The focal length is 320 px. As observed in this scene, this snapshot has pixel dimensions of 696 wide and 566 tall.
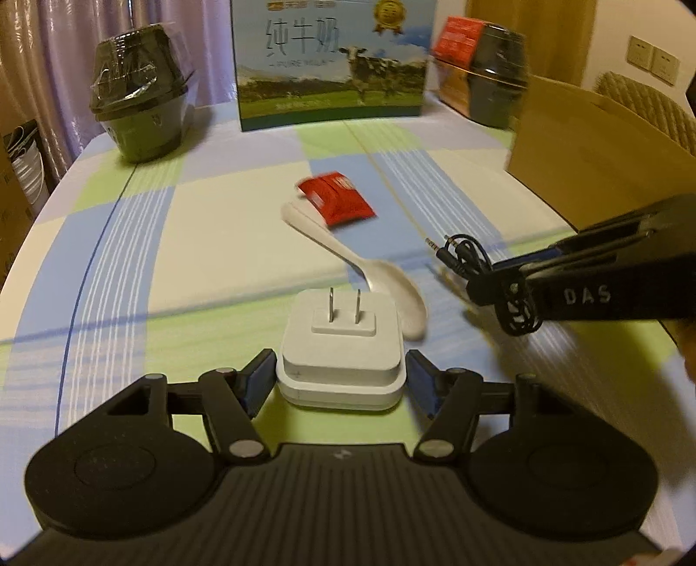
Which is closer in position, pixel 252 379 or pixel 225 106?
pixel 252 379

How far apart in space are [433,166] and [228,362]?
293mm

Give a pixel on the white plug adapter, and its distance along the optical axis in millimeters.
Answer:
[342,348], 139 millimeters

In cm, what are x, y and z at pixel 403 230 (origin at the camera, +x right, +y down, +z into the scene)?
(5.0, -3.8, 26.1)

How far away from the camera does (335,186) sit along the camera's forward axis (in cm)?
26.4

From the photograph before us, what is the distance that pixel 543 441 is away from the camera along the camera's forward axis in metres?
0.055

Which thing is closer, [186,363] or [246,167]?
[186,363]

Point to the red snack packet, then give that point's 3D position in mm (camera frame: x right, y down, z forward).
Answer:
(337, 198), at (-4, -64, 259)

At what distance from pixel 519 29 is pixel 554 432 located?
844mm

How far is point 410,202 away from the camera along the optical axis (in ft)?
0.948

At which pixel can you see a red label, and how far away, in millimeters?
(460, 43), 395 millimeters

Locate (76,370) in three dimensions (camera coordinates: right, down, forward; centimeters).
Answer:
(-17.9, 6.2, 15.7)

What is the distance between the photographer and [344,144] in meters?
0.365

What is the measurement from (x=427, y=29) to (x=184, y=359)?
0.476 meters

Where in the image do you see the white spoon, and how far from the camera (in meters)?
[370,270], 0.224 meters

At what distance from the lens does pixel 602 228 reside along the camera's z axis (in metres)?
0.140

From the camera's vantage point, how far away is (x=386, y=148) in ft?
1.195

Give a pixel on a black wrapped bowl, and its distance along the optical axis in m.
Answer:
(142, 113), 0.279 m

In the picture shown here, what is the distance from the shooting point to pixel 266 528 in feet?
0.129

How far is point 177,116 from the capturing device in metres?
0.328

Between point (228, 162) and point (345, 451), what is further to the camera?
point (228, 162)

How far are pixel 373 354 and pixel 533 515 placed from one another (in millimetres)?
103

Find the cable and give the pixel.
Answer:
[470, 261]
